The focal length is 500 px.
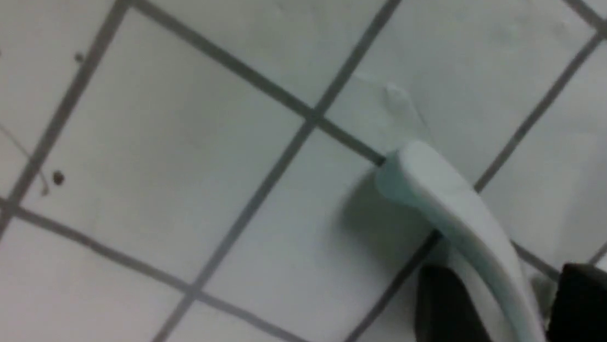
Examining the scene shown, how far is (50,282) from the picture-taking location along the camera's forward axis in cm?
10.8

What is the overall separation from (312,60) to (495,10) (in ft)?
0.122

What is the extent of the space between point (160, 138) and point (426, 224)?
6.0 cm

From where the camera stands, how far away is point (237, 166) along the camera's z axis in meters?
0.103

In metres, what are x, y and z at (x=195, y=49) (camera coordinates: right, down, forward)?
(-0.020, -0.023, 0.094)

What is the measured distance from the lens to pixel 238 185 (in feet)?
0.342

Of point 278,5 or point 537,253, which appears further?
point 537,253

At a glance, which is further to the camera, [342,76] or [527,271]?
[527,271]

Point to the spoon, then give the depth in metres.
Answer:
[459,216], 0.104 metres

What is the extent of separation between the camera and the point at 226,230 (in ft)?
0.354

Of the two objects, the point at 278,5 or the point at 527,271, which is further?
the point at 527,271

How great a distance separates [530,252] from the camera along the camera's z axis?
0.119 m

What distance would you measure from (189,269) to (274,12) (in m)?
0.057

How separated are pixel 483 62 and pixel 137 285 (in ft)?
0.286

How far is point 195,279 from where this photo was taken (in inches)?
4.38

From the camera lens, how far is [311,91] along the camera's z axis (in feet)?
0.324

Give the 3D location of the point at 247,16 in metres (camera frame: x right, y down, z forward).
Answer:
(-0.010, -0.028, 0.093)

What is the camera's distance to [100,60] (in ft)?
0.304
